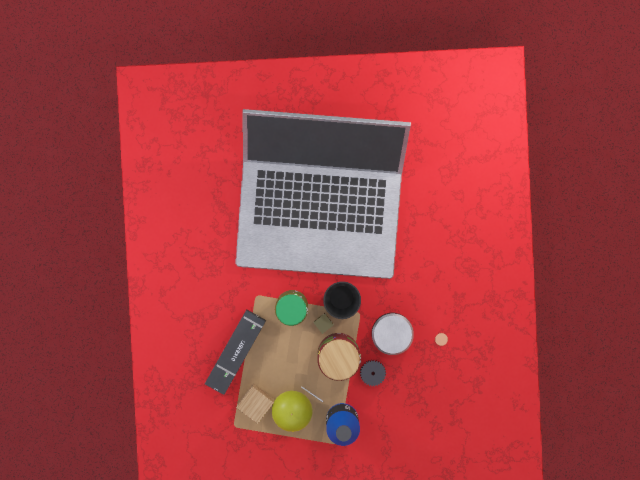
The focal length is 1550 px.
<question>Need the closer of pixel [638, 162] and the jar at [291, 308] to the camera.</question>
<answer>jar at [291, 308]</answer>
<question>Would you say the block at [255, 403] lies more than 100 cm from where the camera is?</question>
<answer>Yes</answer>
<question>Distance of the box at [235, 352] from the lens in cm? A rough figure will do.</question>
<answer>315</answer>
